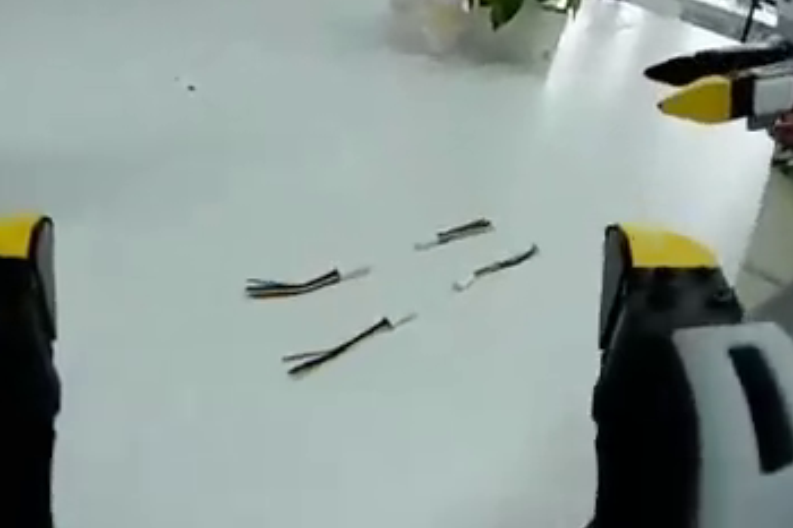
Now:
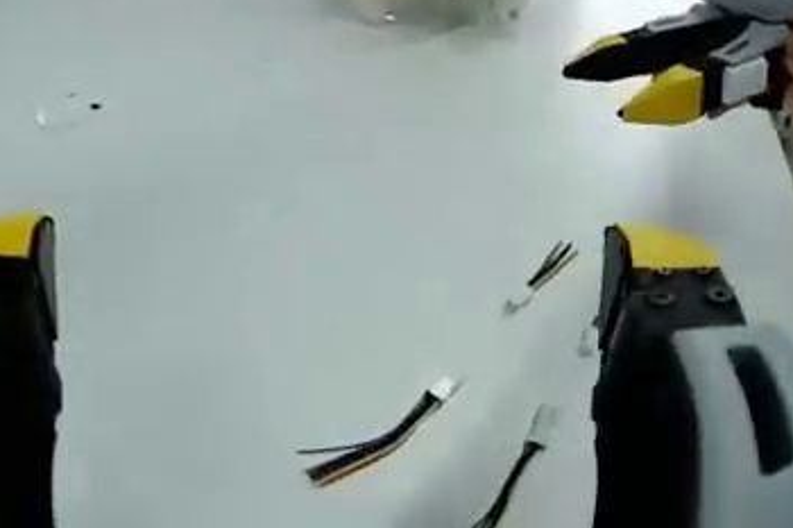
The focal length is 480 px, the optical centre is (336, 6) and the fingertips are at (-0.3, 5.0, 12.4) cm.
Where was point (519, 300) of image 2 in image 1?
[464, 283]
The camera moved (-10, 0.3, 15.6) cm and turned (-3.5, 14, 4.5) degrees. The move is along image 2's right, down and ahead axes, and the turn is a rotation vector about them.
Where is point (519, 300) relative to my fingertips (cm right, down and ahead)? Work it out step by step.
Same point in image 1: (464, 283)
Lens distortion: too large to triangulate
Depth ≈ 22.0 cm
Right of the camera ≈ 10.4 cm
Down from the camera ≈ 16.6 cm
From the fingertips = (right, down, depth) − fingertips = (10.4, 16.6, 22.0) − (-0.3, 5.0, 12.4) = (10.7, 11.6, 9.6) cm
If I closed now, would that point be between the fingertips? no
